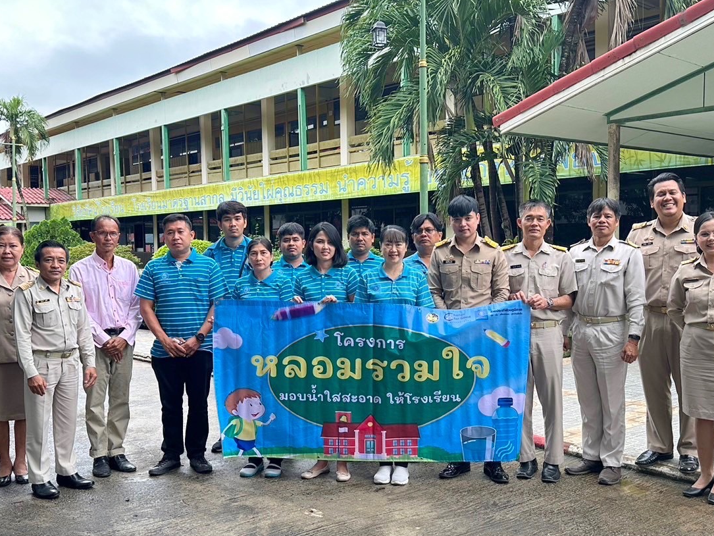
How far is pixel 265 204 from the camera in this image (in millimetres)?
26766

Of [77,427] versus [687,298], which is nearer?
[687,298]

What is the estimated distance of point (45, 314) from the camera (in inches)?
190

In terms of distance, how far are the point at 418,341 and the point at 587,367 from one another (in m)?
1.12

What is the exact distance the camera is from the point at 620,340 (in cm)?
484

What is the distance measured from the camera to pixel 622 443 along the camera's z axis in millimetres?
4855

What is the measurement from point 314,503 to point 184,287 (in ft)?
5.60

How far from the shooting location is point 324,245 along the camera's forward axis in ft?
16.5

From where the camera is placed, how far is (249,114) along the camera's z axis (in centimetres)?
3168

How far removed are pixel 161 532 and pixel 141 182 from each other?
3313 cm

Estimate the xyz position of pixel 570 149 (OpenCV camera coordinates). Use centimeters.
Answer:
(419, -232, 1483)

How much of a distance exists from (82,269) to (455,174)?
8.91m

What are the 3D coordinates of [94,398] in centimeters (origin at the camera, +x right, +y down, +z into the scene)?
(-183, 91, 532)

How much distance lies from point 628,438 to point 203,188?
24.9 metres

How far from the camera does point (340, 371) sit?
5119 millimetres

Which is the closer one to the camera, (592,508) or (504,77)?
(592,508)

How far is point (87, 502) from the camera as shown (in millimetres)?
4725

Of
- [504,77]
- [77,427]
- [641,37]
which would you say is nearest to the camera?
[77,427]

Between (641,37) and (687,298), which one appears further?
(641,37)

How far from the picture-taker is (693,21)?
8235 mm

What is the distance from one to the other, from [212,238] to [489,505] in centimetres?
2956

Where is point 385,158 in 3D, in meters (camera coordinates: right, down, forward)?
(0.53, -1.99, 13.84)

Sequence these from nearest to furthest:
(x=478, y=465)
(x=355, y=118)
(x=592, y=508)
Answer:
1. (x=592, y=508)
2. (x=478, y=465)
3. (x=355, y=118)
